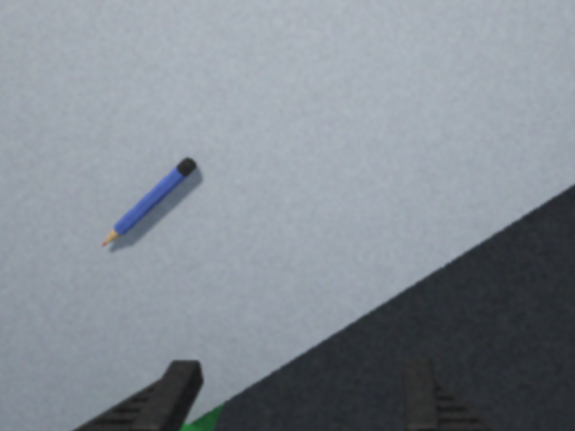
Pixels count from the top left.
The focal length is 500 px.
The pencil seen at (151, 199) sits 15.3 inches from the camera.
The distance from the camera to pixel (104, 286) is 17.5 inches.
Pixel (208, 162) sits 14.9 inches from the camera.
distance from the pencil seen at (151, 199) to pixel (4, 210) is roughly 4.8 inches
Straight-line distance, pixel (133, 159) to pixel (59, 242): 4.0 inches.
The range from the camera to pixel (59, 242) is 17.1 inches.
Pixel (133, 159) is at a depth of 15.4 inches.
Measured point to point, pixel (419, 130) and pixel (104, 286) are 11.2 inches apart.
